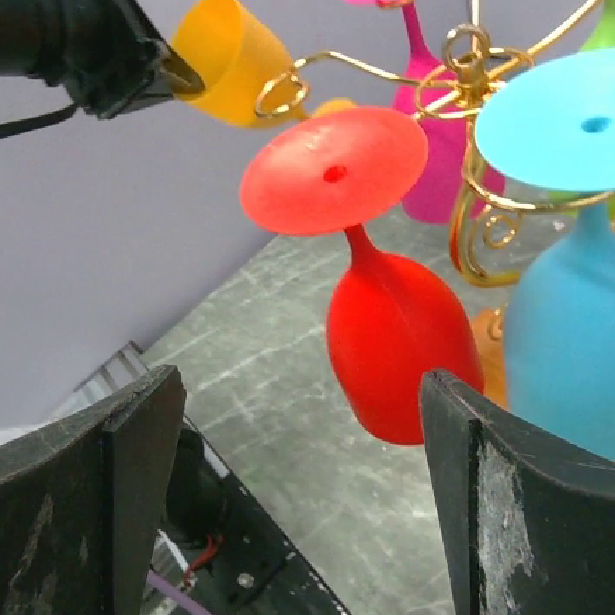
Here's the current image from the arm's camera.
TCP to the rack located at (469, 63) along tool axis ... 16.6 cm
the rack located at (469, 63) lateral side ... right
